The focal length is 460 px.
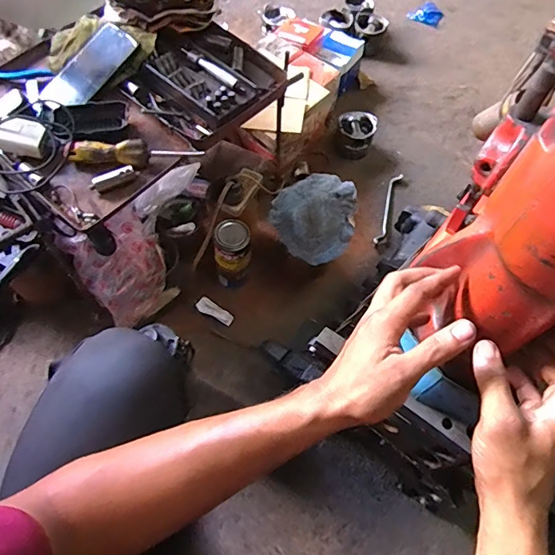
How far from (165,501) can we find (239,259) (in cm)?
57.3

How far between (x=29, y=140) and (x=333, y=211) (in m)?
0.49

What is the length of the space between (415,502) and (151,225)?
71.2 centimetres

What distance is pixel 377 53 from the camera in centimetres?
133.1

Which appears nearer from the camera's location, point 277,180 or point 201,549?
point 201,549

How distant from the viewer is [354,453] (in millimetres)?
817

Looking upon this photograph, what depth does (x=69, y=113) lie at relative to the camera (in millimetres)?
695

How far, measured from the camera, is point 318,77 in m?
1.05

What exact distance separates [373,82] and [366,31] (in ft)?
0.52

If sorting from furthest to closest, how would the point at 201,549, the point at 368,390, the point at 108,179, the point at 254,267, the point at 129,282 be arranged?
the point at 254,267 > the point at 129,282 > the point at 201,549 > the point at 108,179 > the point at 368,390

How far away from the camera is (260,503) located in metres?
0.79

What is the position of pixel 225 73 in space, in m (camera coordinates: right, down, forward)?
(-0.082, -0.321, 0.722)

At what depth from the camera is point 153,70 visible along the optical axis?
2.356 ft

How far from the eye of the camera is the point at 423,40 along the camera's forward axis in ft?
4.69

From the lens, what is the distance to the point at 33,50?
777 millimetres

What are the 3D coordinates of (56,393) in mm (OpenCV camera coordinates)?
(-209, 110, 434)

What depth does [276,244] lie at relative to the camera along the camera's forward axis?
1.04 m

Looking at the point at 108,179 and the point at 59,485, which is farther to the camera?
the point at 108,179

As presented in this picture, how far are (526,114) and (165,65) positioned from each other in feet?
1.84

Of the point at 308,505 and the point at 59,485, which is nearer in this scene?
the point at 59,485

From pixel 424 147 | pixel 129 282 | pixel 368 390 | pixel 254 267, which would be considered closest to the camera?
pixel 368 390

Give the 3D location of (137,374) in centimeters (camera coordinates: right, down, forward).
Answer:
(-13.8, 9.6, 45.5)

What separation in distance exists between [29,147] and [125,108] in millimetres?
148
